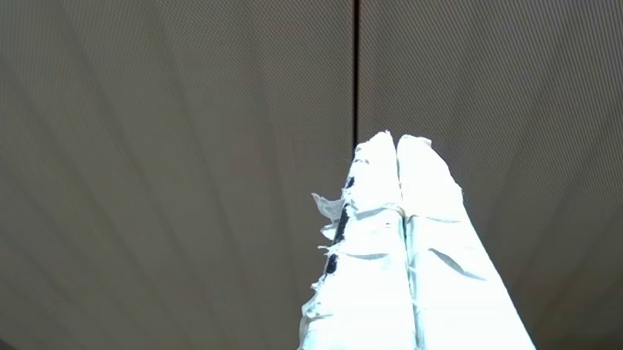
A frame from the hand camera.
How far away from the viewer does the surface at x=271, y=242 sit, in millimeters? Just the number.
415
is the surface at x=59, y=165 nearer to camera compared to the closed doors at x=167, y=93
no
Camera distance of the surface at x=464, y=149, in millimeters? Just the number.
311
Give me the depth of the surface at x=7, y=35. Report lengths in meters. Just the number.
0.273
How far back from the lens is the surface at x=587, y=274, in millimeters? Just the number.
428
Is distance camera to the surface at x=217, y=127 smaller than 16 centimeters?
no
